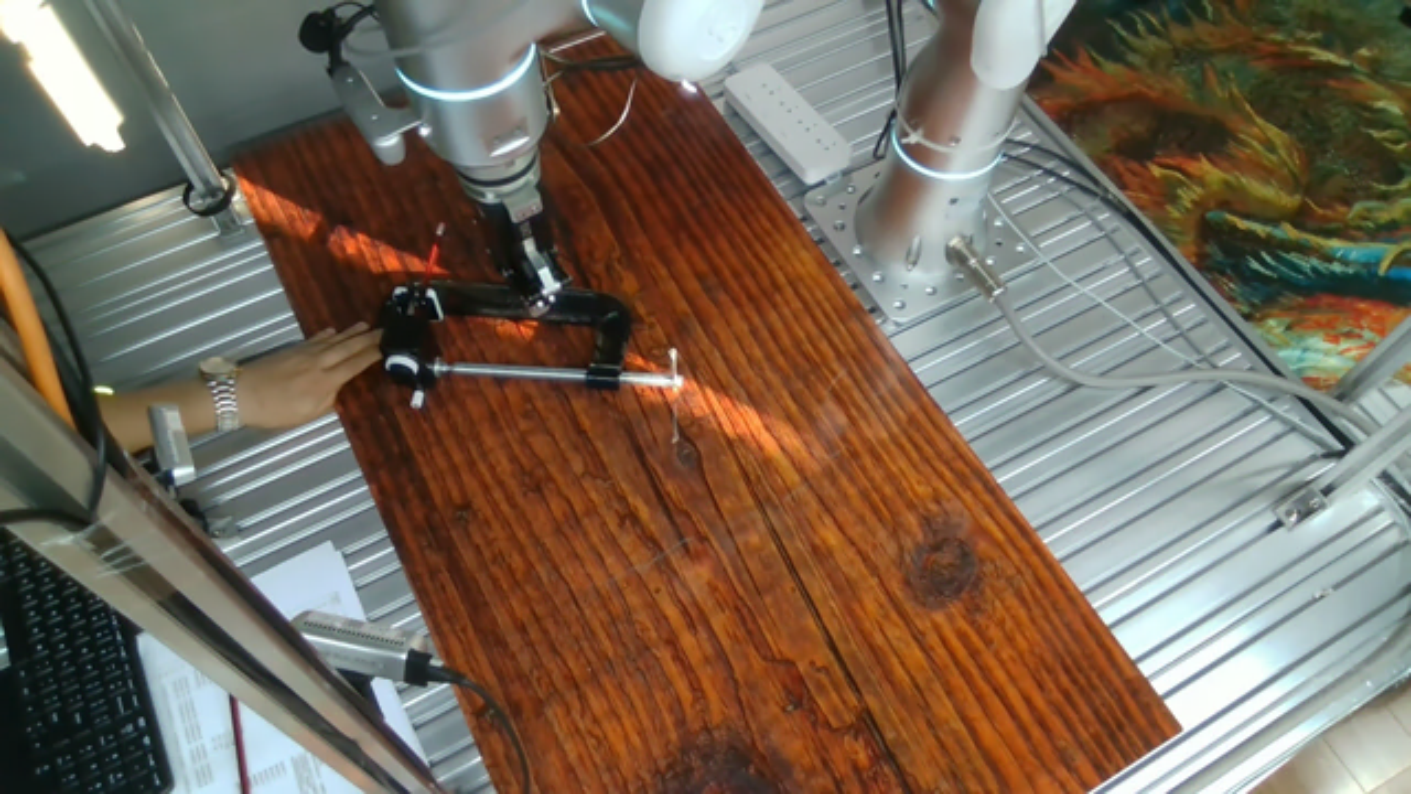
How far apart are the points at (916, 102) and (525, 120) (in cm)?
47.5
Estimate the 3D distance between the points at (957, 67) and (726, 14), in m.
0.41
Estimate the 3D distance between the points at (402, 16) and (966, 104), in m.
0.59
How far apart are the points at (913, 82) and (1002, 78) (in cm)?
9.6
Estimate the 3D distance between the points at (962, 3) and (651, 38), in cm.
41.0
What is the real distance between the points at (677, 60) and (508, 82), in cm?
13.6
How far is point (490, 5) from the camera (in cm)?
65.5
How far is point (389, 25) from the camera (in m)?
0.67
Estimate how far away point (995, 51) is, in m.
0.95
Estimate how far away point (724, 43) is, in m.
0.67
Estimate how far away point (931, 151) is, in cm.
108.5
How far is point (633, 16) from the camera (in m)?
0.64
